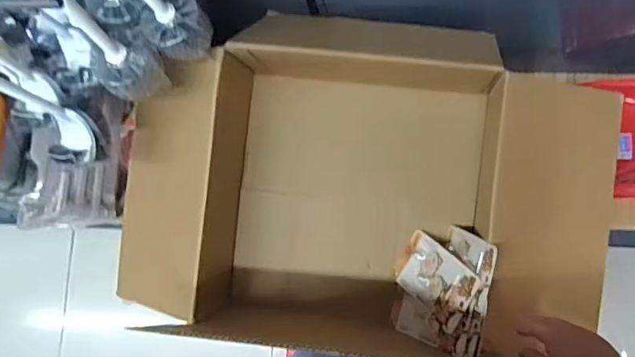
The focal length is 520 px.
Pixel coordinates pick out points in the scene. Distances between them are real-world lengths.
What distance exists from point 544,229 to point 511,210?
0.066 m

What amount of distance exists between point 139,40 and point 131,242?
375mm

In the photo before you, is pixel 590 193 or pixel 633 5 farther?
pixel 633 5

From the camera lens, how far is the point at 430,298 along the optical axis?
2.693 ft

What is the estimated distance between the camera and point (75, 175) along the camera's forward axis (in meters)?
1.092

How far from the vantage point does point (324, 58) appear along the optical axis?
3.082 ft

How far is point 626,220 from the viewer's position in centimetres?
113.6

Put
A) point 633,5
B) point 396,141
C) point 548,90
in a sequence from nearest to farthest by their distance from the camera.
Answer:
point 548,90, point 396,141, point 633,5

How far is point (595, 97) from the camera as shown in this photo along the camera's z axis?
757 mm

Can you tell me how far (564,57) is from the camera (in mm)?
1203

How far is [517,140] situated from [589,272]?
9.74 inches

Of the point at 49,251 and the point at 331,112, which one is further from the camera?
the point at 49,251

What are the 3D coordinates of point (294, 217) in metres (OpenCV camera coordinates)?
(-0.041, 0.074, 0.981)

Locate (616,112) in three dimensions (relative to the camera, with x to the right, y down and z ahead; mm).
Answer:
(462, -103, 767)

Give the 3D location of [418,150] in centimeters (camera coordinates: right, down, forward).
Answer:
(19.0, -5.3, 95.5)

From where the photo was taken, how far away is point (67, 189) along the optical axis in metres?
1.083

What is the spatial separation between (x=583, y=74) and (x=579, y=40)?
0.079 metres

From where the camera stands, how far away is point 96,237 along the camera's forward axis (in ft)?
5.245

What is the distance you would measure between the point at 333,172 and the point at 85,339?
102.8 cm

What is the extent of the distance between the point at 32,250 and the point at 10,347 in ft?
1.234

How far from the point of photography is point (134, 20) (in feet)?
2.660

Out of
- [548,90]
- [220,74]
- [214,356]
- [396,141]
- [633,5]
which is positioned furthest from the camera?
[214,356]

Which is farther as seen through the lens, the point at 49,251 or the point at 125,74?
the point at 49,251
